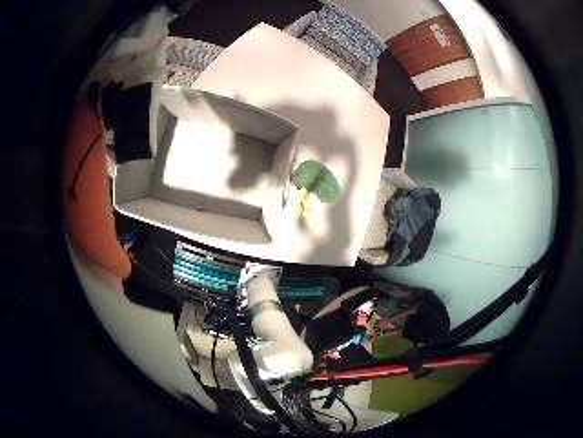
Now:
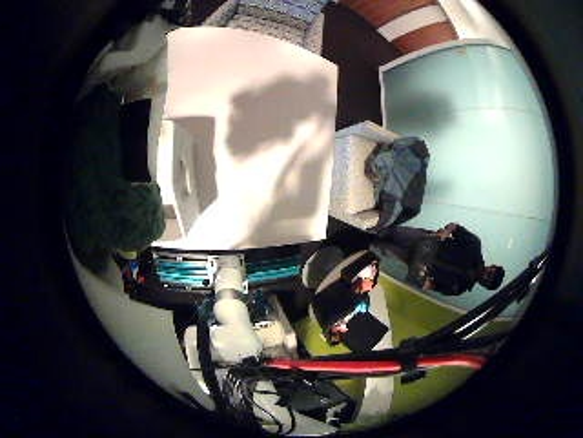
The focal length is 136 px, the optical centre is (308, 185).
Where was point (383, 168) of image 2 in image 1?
[400, 212]
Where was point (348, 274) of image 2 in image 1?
[348, 306]
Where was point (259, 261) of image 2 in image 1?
[290, 277]
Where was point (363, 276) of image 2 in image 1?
[361, 310]
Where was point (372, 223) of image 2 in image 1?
[382, 260]
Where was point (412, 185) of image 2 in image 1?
[422, 231]
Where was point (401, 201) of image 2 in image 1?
[410, 245]
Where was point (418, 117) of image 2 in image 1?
[434, 169]
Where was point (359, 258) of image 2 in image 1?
[362, 292]
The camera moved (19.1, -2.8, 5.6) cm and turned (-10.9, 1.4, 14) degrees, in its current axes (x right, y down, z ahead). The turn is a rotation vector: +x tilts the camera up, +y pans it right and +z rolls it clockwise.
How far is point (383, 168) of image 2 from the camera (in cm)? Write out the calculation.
Same point in image 1: (400, 212)
Lens distortion: too large to triangulate
Depth by eye ≈ 105.6 cm
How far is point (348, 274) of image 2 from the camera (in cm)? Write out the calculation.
Same point in image 1: (348, 306)
Lens distortion: too large to triangulate
Depth by eye ≈ 95.4 cm
